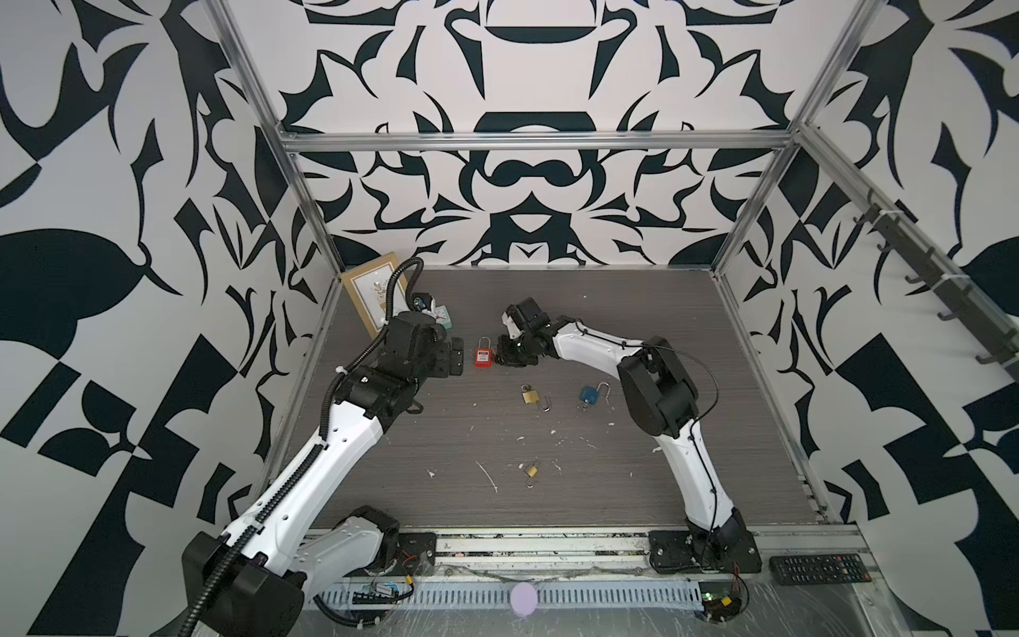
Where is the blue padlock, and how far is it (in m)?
(589, 394), 0.964 m
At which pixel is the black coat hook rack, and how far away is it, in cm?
(968, 306), 56.4 cm
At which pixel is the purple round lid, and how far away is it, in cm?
(524, 599), 63.7 cm
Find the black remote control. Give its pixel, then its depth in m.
(843, 567), 0.733 m
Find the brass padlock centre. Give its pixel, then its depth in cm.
(530, 397), 96.2 cm
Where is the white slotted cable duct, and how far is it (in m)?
(426, 595), 0.717 m
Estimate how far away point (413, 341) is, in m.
0.57
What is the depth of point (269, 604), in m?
0.39
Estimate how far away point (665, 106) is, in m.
0.91
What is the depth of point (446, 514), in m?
0.81
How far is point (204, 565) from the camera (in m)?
0.38
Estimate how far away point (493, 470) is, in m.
0.86
